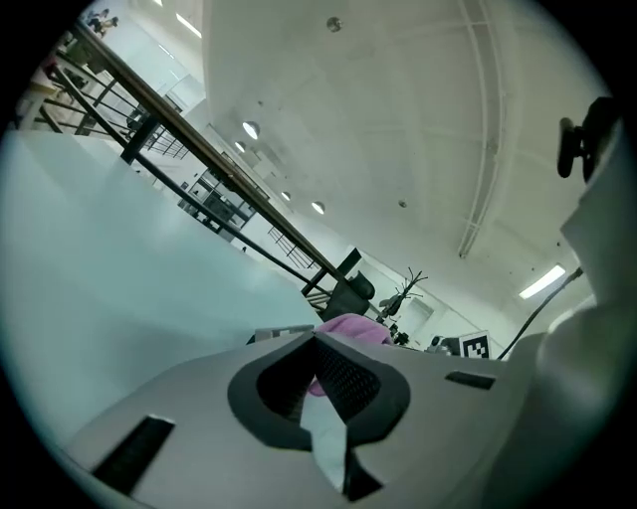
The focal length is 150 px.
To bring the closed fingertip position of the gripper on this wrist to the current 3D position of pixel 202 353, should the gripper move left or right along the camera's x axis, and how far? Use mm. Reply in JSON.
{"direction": "left", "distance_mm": 183}

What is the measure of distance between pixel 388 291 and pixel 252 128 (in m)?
6.51

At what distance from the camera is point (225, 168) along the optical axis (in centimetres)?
54.5

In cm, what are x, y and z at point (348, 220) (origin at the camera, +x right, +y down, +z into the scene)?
(110.9, -124.3, 545.4)

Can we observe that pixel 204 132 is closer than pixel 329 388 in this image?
No

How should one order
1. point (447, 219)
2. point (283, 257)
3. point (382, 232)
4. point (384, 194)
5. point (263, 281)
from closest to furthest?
point (263, 281), point (447, 219), point (384, 194), point (382, 232), point (283, 257)

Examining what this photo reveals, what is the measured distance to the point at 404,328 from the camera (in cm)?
468.1

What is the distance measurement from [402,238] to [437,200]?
1.82m

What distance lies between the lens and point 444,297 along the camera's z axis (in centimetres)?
302.8

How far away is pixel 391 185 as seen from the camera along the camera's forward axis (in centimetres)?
327.8

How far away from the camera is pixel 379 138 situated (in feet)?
8.09

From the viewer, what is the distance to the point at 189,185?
15.571 feet

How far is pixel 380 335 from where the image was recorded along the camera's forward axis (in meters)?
0.22

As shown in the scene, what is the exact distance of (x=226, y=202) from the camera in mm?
6211

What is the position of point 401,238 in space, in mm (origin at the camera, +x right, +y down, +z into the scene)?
(2599, -486, 4370)

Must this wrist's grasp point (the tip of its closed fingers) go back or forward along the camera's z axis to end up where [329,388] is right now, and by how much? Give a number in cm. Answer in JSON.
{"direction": "back", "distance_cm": 3.3}

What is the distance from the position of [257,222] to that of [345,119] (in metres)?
5.75

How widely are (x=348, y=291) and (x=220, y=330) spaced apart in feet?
3.92

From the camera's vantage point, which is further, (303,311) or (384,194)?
(384,194)

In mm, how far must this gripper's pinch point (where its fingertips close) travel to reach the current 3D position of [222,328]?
251

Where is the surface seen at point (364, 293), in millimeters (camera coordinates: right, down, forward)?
(442, 392, 1393)

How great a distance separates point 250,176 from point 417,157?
6.40 m

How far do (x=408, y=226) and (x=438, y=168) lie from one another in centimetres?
210.0

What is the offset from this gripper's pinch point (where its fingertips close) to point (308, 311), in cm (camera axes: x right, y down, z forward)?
(-6.4, 24.2, 61.8)

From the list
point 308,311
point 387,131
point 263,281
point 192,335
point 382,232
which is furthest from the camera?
point 382,232

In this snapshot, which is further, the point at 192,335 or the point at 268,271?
the point at 268,271

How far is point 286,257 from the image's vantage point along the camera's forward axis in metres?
6.01
